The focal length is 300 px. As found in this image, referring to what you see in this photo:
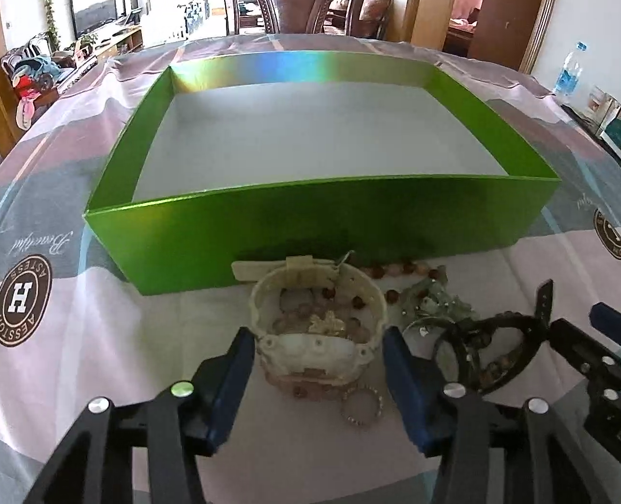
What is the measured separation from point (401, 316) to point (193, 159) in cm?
20.4

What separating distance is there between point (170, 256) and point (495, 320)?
0.179m

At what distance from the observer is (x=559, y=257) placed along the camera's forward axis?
201 millimetres

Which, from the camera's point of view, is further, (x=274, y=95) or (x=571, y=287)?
(x=274, y=95)

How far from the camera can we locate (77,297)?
0.154 m

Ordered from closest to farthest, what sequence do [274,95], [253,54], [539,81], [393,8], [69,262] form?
[69,262], [253,54], [274,95], [539,81], [393,8]

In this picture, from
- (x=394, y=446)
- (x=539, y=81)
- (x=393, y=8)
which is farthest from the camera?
(x=393, y=8)

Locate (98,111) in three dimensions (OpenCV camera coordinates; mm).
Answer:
(-310, -206, 316)

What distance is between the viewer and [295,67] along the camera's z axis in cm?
24.9

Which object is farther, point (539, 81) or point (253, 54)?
point (539, 81)

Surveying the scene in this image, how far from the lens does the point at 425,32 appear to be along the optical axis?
1602 millimetres

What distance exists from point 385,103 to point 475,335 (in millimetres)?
258

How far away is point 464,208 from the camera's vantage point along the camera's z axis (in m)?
0.147

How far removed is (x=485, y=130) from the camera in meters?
0.210

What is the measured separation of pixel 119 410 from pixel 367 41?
74.8cm

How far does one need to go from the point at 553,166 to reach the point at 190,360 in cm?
45.3

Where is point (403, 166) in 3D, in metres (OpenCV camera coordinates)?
(0.081, -0.075, 0.244)

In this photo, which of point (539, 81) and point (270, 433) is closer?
point (270, 433)

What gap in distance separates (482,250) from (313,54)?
0.757ft

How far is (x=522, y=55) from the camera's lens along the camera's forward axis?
1.724 metres

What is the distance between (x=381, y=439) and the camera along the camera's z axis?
12.2cm

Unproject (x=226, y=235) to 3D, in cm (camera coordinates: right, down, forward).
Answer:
(-3.8, -0.7, 13.1)

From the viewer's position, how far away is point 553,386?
13.3 centimetres
